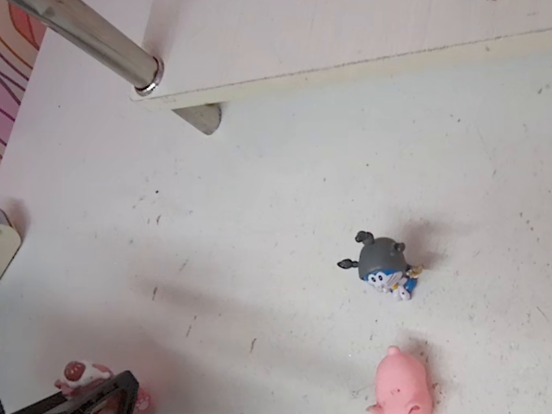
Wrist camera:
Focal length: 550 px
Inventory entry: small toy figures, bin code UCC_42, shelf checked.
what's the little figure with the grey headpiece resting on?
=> It is on a white, slightly scuffed surface.
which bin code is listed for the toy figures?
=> UCC_42
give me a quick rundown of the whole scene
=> A white surface with small dark scuffs holds a small blue and white figure wearing a grey headpiece, with a smooth pink toy near the bottom edge. A metal post and a raised white shelf are at the top. A dark object and a red and pink item are partly visible at the lower left.
Would you say the point at column 463, row 36 lies more than 0.12 metres from where the camera is? (Y/N)
=> Y
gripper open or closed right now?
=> Can't tell from this view.
Which one is more in the foreground, the point at column 411, row 351 or the point at column 259, row 412?
=> point at column 411, row 351
